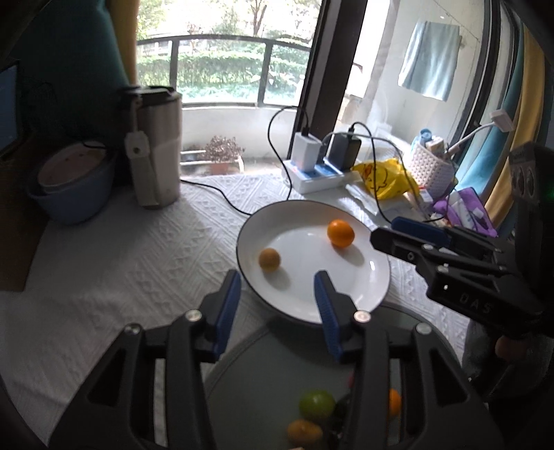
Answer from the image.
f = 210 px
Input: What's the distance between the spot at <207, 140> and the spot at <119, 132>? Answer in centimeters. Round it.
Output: 156
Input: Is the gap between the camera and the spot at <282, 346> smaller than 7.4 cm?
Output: nope
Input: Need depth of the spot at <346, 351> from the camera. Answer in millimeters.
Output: 64
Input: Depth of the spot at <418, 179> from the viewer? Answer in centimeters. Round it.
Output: 39
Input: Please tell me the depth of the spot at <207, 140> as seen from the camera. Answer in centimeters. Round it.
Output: 160
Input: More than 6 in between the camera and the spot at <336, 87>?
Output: yep
